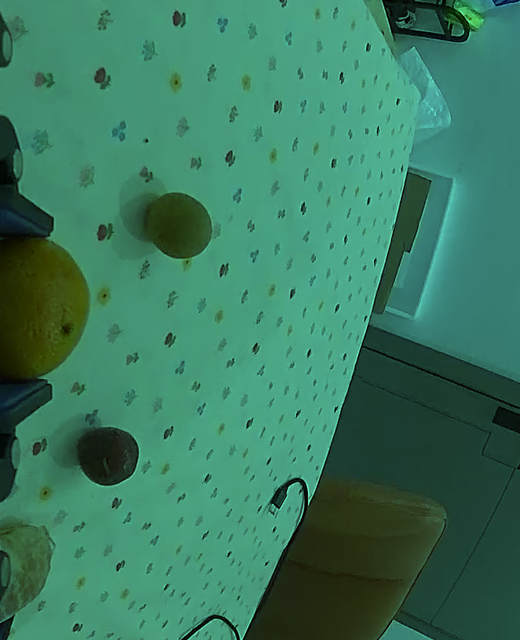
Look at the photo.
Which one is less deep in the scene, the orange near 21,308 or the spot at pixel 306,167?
The orange near 21,308 sits closer.

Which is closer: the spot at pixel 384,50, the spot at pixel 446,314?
The spot at pixel 384,50.

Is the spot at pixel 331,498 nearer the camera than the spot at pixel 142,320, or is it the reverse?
The spot at pixel 142,320 is closest.

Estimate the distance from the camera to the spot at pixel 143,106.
Looks like 18.8 centimeters.

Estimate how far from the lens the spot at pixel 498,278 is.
155.5 centimeters or so.

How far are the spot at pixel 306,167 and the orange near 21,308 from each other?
Around 22.5 centimeters.

